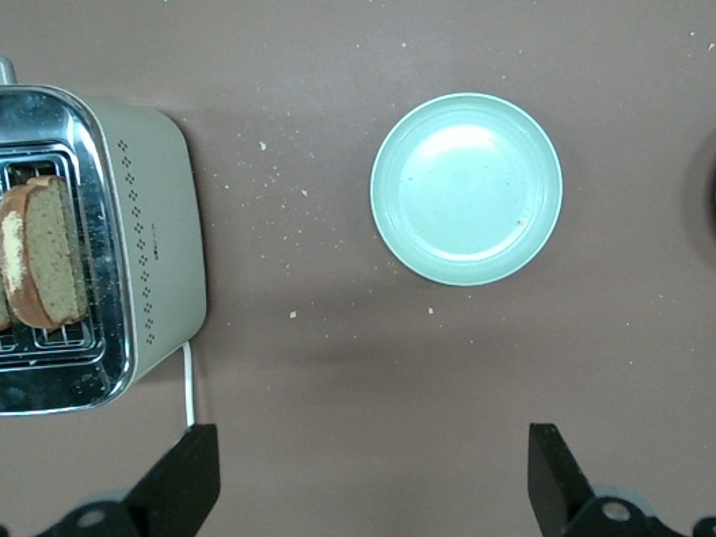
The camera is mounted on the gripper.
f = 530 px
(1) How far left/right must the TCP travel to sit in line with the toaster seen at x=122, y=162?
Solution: left: 212 millimetres
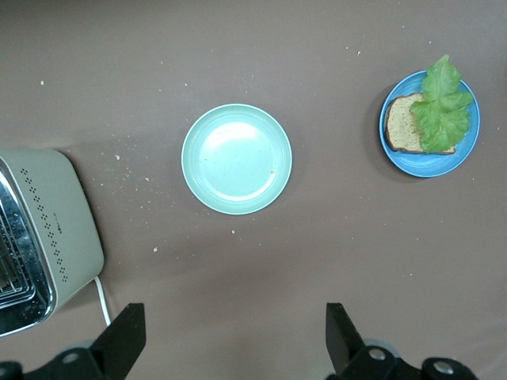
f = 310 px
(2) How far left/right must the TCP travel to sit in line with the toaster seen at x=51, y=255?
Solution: left: 268 millimetres
